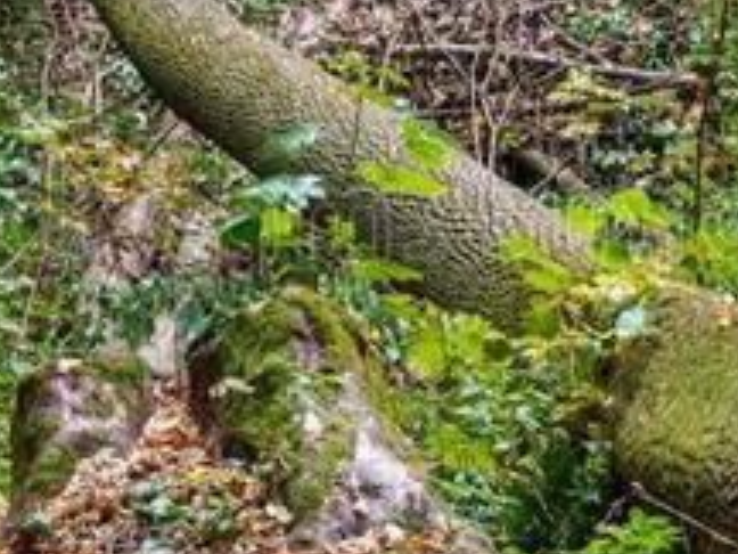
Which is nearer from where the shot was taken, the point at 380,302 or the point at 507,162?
the point at 380,302

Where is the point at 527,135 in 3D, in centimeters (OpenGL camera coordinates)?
(90, 80, -1001)

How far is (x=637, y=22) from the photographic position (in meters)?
10.6

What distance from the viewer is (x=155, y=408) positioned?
237 inches

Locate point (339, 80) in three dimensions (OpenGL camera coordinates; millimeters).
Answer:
(-147, 1000, -9025)

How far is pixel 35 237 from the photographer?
29.5 ft

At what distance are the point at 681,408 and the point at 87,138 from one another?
532cm

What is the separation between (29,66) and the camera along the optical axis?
36.3ft

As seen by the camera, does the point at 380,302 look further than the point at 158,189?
No

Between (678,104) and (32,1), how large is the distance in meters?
4.55

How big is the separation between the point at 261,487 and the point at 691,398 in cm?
130

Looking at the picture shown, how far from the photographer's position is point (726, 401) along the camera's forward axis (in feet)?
16.6

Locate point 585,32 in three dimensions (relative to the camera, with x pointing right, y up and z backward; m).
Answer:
(1.30, 1.46, -10.59)

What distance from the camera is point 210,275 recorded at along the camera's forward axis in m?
7.25

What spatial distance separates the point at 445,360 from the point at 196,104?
144 inches

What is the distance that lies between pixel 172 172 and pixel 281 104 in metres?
0.82

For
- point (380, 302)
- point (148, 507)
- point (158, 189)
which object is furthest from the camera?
point (158, 189)

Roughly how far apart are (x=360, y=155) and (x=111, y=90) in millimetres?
3015

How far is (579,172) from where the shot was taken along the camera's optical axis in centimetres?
981

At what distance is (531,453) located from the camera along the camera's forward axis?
19.3ft

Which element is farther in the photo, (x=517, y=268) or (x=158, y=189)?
(x=158, y=189)

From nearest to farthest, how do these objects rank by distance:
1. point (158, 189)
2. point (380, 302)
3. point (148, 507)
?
1. point (148, 507)
2. point (380, 302)
3. point (158, 189)

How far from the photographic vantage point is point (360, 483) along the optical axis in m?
5.26
